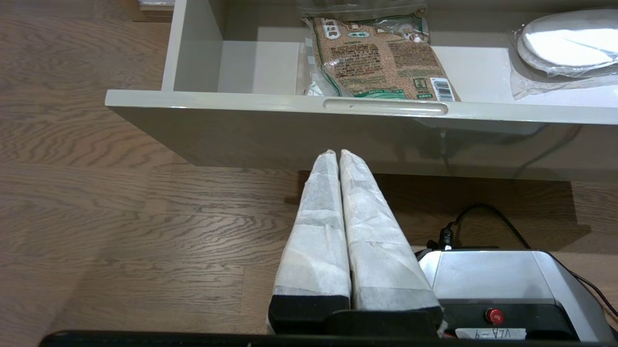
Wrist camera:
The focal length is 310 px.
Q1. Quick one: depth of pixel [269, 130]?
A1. about 14.3 in

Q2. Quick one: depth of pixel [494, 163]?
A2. about 17.1 in

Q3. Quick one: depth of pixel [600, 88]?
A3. about 21.6 in

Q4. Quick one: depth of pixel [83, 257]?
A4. about 34.7 in

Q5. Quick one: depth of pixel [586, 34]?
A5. about 20.3 in

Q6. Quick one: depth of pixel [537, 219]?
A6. about 34.8 in

